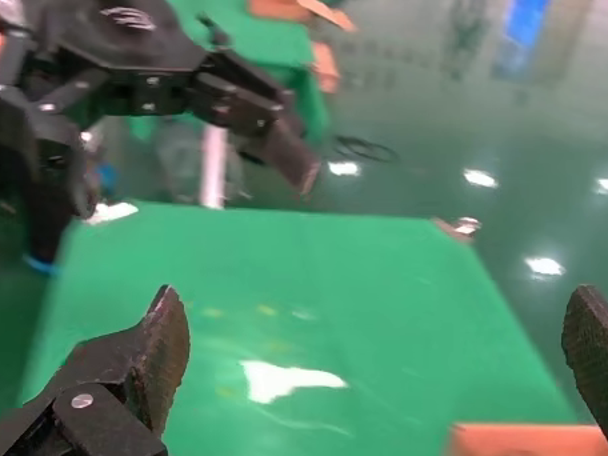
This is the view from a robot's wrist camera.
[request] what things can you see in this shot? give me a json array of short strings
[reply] ["black gripper fingers", "black robot arm", "green tabletop", "orange-brown box-like object", "second green table", "dark green floor", "dark cable on the floor"]
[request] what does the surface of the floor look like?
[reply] it's smooth and shiny, with bright white spots of light reflecting off it.
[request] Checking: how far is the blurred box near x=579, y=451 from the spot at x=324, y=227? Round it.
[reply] I get 0.5 m.
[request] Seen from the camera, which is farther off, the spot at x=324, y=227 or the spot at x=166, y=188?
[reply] The spot at x=166, y=188 is more distant.
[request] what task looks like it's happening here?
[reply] it's not clear, but the open gripper seems to be moving over a table with nothing held in it.
